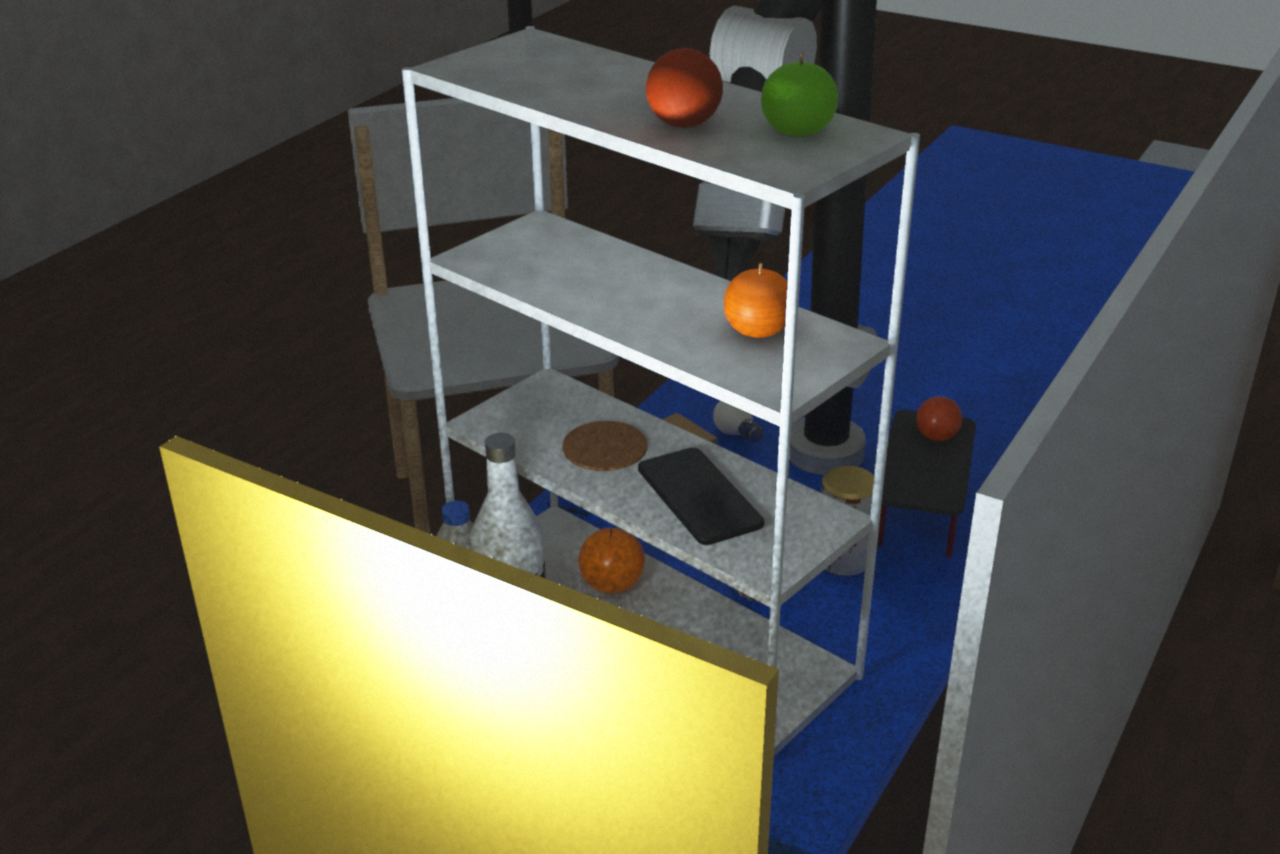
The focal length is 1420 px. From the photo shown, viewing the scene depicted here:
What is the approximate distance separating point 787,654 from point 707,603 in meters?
0.123

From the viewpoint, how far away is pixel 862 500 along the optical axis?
5.393 ft

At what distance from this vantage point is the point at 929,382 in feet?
6.834

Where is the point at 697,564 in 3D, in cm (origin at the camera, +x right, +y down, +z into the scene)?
(5.7, 13.5, 139.5)

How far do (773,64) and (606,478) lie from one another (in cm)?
46.8

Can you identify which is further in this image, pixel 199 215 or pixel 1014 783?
pixel 199 215

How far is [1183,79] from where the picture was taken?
529.9 cm

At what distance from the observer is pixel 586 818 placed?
3.894ft

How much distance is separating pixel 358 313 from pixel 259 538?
8.656 feet

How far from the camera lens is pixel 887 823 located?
232.9 centimetres

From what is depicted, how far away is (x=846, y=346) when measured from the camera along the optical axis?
1.326m

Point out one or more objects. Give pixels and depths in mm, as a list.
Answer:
- coaster (604, 445): 1551 mm
- bulb (736, 422): 1932 mm

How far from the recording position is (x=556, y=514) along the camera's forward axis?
179.7 centimetres

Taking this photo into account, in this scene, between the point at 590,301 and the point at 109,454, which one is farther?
the point at 109,454

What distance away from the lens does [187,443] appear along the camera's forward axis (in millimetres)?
1259

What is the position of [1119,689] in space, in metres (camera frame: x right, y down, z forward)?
(0.753, 0.412, 2.227)

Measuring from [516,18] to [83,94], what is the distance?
1.441m

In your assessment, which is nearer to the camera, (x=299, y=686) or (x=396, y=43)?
(x=299, y=686)
